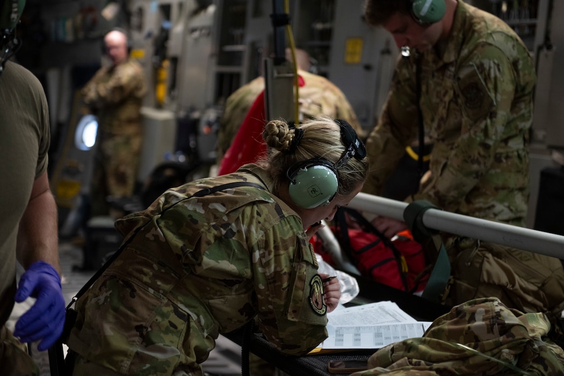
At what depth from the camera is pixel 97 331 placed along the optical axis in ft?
4.48

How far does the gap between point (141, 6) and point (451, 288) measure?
6166 millimetres

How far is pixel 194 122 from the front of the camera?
6.15 meters

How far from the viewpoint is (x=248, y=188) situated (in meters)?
1.43

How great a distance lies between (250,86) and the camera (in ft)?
10.9

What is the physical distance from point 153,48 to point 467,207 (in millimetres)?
5528

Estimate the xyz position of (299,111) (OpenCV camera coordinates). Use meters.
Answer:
(0.08, -0.36, 2.91)

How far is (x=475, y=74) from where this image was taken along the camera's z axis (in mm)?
2070

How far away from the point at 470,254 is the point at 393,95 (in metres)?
0.83

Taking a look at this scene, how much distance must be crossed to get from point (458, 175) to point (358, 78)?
231 centimetres

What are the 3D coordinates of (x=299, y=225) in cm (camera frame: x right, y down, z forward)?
(4, 9, 142)

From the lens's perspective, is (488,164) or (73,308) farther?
(488,164)

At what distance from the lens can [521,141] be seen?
7.22 feet

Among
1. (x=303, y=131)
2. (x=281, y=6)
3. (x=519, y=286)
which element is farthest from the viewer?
(x=281, y=6)

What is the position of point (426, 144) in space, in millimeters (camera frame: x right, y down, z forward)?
(836, -254, 3602)

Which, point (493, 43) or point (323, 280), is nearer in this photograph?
point (323, 280)

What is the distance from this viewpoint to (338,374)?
1394 mm

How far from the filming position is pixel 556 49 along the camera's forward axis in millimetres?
3143

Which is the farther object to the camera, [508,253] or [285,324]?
[508,253]

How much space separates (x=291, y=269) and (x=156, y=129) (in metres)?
5.28

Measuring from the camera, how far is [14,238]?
142cm

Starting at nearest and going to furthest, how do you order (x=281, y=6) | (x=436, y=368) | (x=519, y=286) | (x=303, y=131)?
(x=436, y=368) < (x=303, y=131) < (x=519, y=286) < (x=281, y=6)

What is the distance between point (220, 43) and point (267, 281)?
4.94 m
